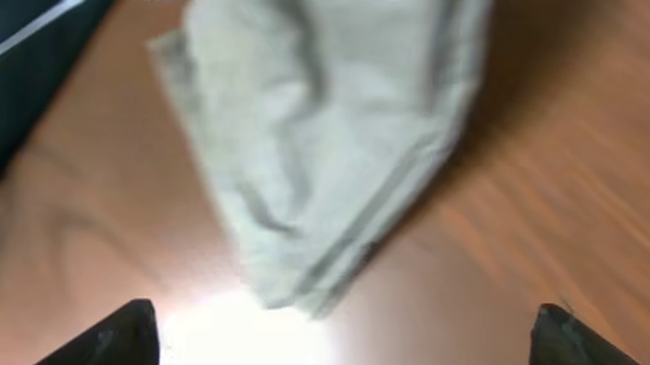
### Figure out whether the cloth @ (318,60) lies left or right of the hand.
left

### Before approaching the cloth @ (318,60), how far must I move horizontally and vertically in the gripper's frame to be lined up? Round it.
2 cm left, 3 cm down

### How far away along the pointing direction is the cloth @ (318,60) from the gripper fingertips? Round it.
28 cm

